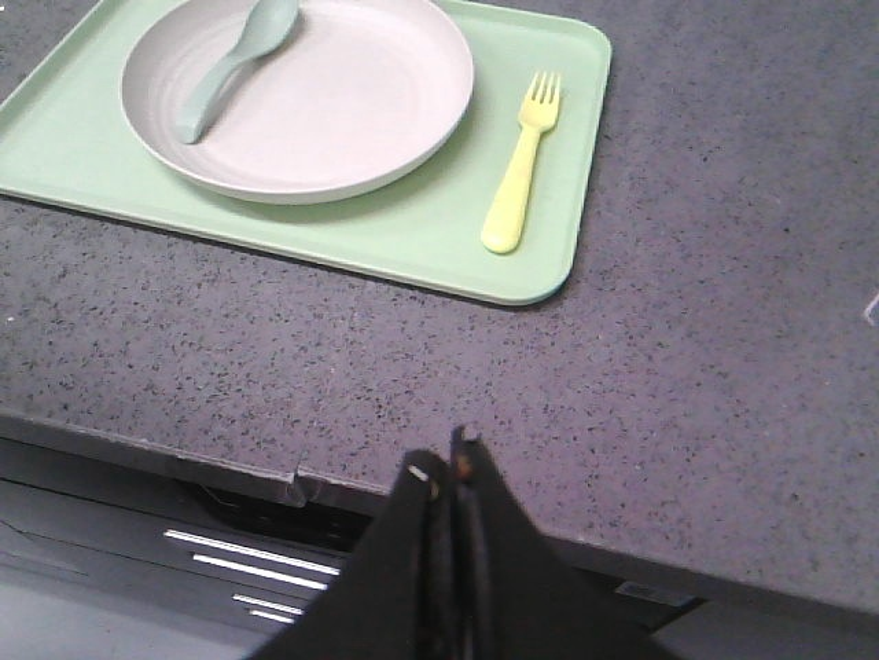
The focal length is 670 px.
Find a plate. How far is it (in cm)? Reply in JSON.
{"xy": [364, 92], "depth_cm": 46.7}
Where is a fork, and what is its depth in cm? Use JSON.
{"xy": [539, 113], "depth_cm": 45.8}
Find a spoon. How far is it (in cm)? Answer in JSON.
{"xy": [269, 21], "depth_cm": 48.6}
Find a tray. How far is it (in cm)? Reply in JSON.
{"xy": [72, 154], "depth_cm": 42.8}
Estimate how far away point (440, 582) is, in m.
0.09
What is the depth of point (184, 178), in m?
0.39
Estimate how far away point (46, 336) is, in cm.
35.7
